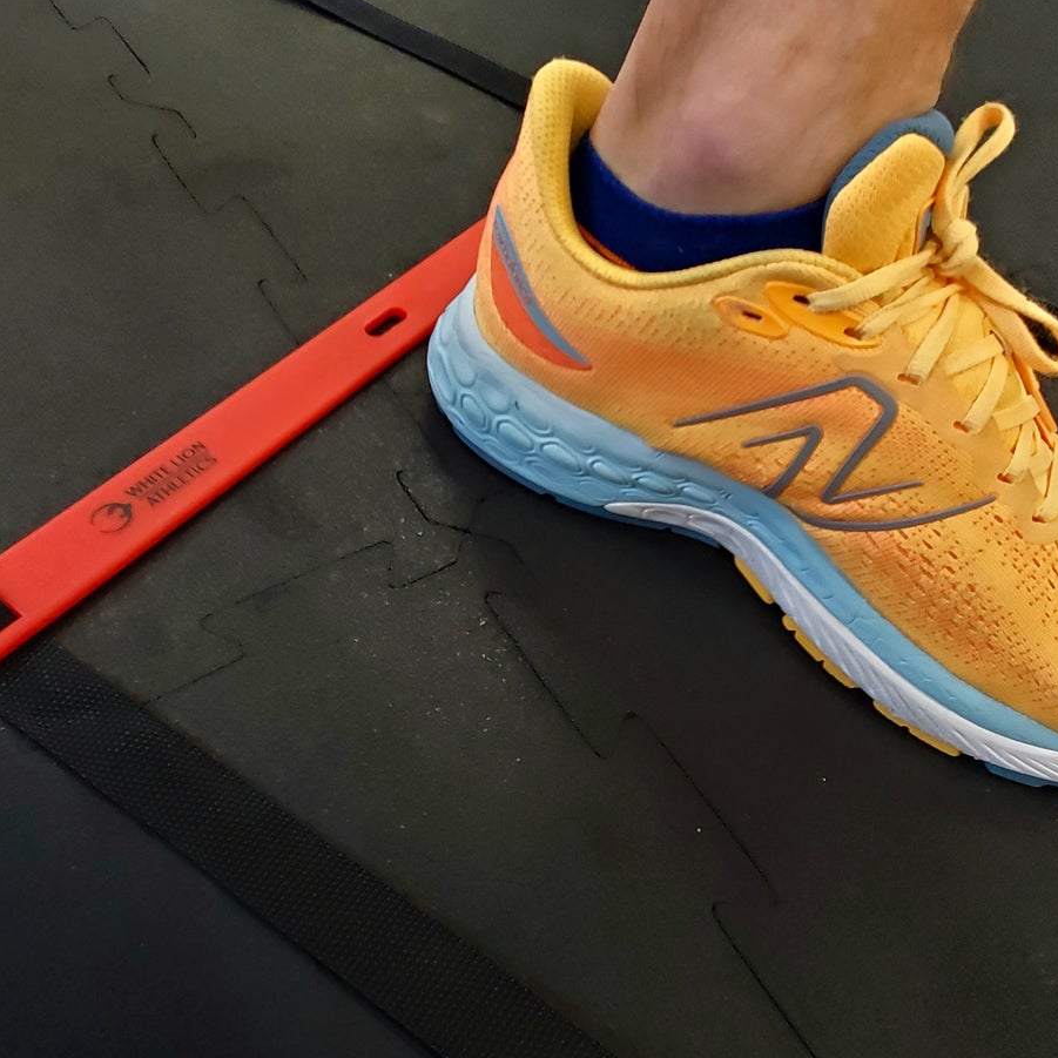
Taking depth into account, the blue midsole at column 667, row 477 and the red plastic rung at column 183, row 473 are 15.3 centimetres apart.
